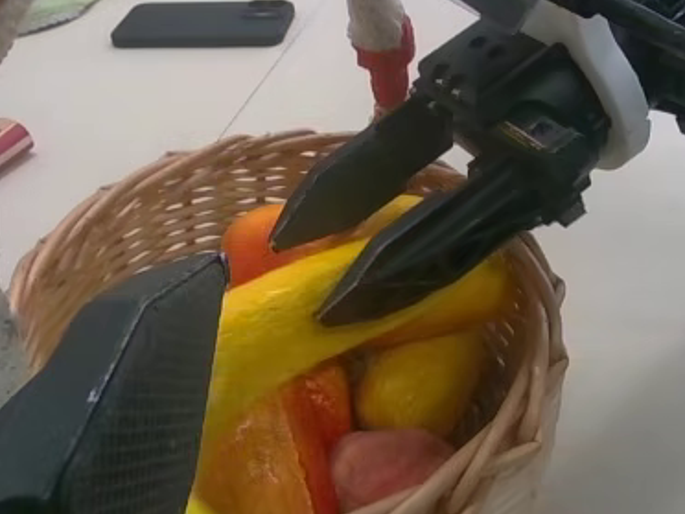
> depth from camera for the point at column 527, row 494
It's 0.21 meters away.
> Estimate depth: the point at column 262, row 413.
0.25 meters, roughly.
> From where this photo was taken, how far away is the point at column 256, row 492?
0.23 meters.
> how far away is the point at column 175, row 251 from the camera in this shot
0.31 meters from the camera.
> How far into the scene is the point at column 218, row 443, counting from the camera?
About 0.24 meters from the camera.
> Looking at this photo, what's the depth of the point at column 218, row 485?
About 0.24 meters from the camera.
